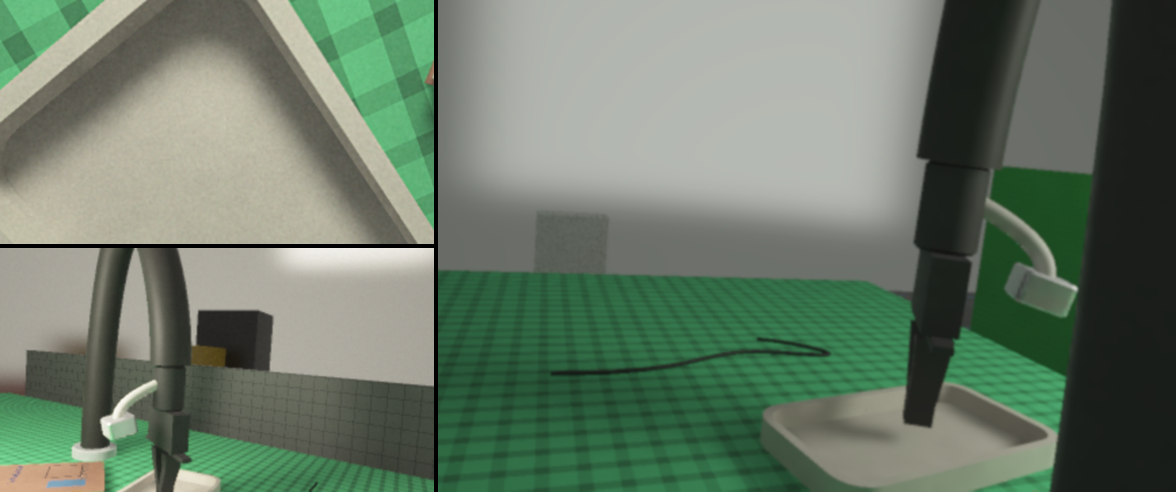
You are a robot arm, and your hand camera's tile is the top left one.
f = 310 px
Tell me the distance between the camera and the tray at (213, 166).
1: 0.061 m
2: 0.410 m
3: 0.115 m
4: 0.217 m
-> 3
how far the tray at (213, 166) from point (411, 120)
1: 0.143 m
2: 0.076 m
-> 2
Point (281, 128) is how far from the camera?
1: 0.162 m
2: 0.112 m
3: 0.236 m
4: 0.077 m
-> 2
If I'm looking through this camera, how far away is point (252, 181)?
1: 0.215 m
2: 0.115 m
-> 2
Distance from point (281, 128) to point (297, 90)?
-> 0.015 m
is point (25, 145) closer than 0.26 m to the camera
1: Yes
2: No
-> 1
